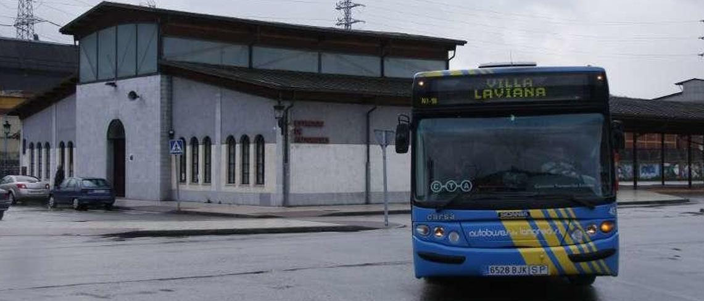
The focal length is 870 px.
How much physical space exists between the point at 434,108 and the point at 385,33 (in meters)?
32.4

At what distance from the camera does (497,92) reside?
10185 millimetres

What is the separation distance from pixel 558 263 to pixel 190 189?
29275 mm

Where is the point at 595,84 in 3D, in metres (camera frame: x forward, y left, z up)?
(10.08, -2.83, 0.77)

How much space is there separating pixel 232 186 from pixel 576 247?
2642 cm

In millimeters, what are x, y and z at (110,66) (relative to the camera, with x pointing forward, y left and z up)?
(41631, 11553, 3993)

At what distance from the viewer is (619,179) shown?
74.6m

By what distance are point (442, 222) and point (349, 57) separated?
3205cm

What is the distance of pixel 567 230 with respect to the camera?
9.56 meters

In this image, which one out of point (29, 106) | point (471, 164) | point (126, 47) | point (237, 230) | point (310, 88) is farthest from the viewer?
point (29, 106)

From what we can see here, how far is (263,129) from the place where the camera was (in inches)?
1320

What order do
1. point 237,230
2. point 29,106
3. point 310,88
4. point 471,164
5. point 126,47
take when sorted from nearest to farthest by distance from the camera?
point 471,164 < point 237,230 < point 310,88 < point 126,47 < point 29,106

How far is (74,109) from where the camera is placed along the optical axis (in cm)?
4595

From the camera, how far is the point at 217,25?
38024 millimetres

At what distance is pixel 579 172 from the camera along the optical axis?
9809 millimetres

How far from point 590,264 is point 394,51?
33811 millimetres

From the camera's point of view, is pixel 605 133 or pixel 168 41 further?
pixel 168 41

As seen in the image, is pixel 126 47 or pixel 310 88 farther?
pixel 126 47

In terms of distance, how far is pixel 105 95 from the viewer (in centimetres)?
4200

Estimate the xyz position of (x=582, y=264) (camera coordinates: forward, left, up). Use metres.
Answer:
(9.55, -2.53, -1.26)

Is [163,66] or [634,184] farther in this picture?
[634,184]

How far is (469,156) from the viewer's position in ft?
32.7

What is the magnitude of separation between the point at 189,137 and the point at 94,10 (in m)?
8.41
